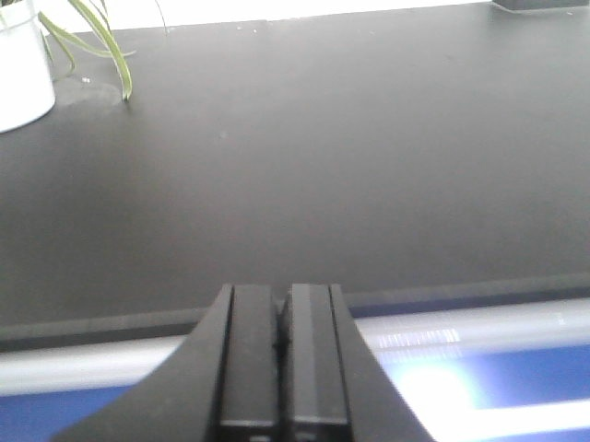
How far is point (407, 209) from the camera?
1.199 ft

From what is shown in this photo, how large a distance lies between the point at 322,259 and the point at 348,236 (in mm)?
34

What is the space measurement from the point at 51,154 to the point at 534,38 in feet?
2.33

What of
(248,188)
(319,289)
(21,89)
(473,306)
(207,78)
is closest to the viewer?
(319,289)

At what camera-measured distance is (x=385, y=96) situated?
1.816 feet

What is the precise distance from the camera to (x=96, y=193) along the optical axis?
0.41 meters

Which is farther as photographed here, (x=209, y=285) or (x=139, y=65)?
(x=139, y=65)

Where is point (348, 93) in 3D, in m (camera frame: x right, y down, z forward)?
(0.080, -0.134, 0.569)

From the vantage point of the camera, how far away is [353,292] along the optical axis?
293mm

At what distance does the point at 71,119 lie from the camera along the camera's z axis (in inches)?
21.46

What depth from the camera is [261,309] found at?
0.11 metres

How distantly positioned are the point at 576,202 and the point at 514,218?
0.185 ft

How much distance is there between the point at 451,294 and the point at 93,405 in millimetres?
235

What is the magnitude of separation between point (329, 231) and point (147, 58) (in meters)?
0.52

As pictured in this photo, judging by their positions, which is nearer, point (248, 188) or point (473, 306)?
point (473, 306)

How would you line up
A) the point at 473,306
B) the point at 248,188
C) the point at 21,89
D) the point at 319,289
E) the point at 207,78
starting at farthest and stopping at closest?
1. the point at 207,78
2. the point at 21,89
3. the point at 248,188
4. the point at 473,306
5. the point at 319,289

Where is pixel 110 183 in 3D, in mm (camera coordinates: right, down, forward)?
(-162, -16, 425)

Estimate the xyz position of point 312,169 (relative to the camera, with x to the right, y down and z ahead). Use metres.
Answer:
(0.026, -0.029, 0.425)

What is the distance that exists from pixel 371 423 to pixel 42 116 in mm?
584

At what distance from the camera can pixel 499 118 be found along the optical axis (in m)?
0.48

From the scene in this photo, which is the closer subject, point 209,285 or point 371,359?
point 371,359

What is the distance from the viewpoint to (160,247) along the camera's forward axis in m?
0.34

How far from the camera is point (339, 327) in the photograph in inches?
3.91
